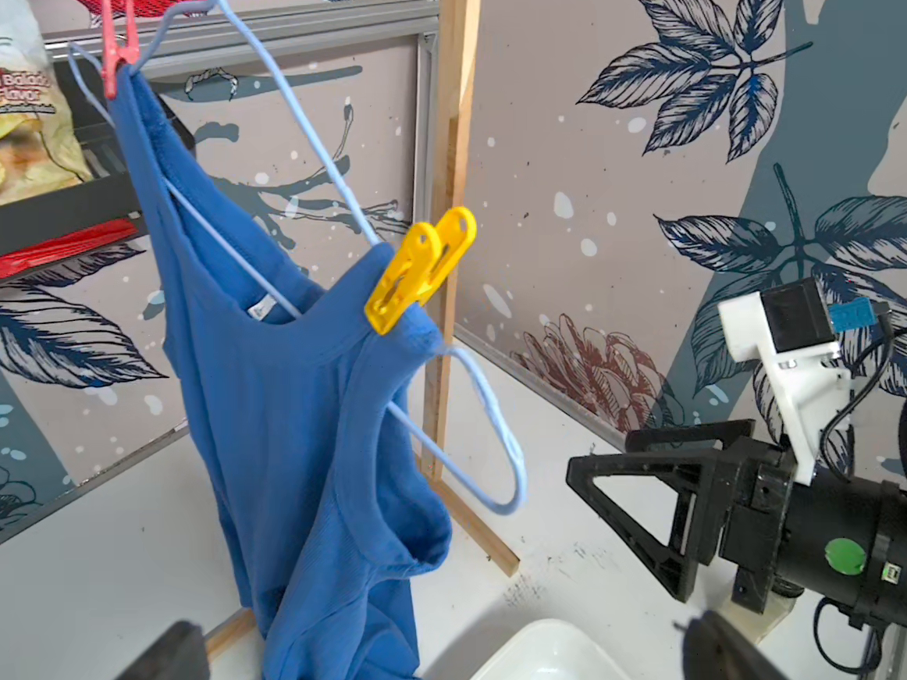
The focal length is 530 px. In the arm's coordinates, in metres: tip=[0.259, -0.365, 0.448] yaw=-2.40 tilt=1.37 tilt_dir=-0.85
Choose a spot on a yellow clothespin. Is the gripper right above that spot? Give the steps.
Yellow clothespin: pixel (421, 269)
Spot straight below the gripper: below the image
Gap right in the image ≈ -0.005 m
Gap up in the image ≈ 0.103 m
Image right, in the arm's axes = (cos(yaw), sin(yaw)) = (cos(-2.40), sin(-2.40)) = (-0.737, -0.675)
Image up, in the arm's axes = (-sin(yaw), cos(yaw)) = (0.675, -0.737)
Move = gap right × image right + gap up × image up = -0.005 × (-0.737, -0.675) + 0.103 × (0.675, -0.737) = (0.073, -0.073) m
Goal = tip + move = (0.259, -0.365) + (0.073, -0.073) = (0.332, -0.438) m
Distance to move = √(0.073² + (-0.073)²) = 0.103 m
Lined up (within 0.02 m)? 0.103 ≥ 0.02, so no
